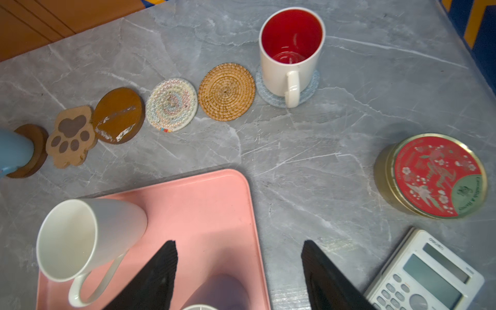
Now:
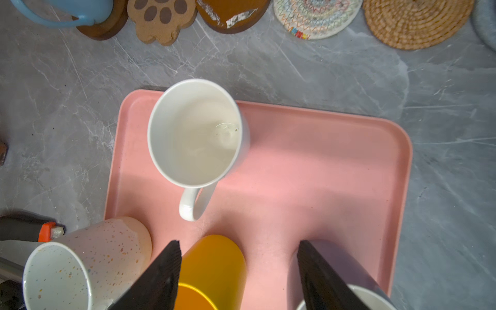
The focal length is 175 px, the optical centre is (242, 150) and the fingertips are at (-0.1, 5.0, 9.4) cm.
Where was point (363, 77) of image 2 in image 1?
[212, 144]
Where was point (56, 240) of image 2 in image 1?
out of view
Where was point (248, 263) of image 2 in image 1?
out of view
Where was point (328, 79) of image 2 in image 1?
[192, 152]
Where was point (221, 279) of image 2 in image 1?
out of view
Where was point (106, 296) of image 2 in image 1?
out of view
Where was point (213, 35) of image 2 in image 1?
[112, 147]
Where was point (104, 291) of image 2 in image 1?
out of view
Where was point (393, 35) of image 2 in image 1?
[219, 115]
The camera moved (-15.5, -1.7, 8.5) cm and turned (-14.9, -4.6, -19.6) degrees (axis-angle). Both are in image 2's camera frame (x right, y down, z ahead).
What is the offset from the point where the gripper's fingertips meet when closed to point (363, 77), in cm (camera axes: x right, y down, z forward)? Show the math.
In image 1: (212, 144)
Lens distortion: small
Without the rotation = (212, 144) rotated by (14.9, 4.6, 19.6) degrees = (237, 90)
Shift in x = 237 − 363 = -126 px
Pixels from centre = 237 − 242 = -5 px
Depth = (focal length × move right − pixels from centre × move ahead) ÷ shift = (175 × (-15.5) − (-5) × 8.5) ÷ (-126) = (-2712.5 − (-42.5)) ÷ (-126) = -2670 ÷ (-126) = 21.2 cm
Right of the camera ≈ 14.8 cm
Down from the camera ≈ -8.3 cm
From the fingertips = (right, down, depth) − fingertips = (14.8, -8.3, 21.2) − (-0.1, 5.0, 9.4) = (14.9, -13.3, 11.8) cm
If I closed now, would that point be between the fingertips? no
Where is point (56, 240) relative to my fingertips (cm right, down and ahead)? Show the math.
In image 1: out of view, so can't triangulate
Depth by eye ≈ 17.4 cm
Right of the camera ≈ -18.6 cm
Down from the camera ≈ 8.5 cm
From the fingertips = (right, down, depth) − fingertips = (-18.6, 8.5, 17.4) − (-0.1, 5.0, 9.4) = (-18.5, 3.5, 8.0) cm
If I closed now, would that point be between the fingertips? no
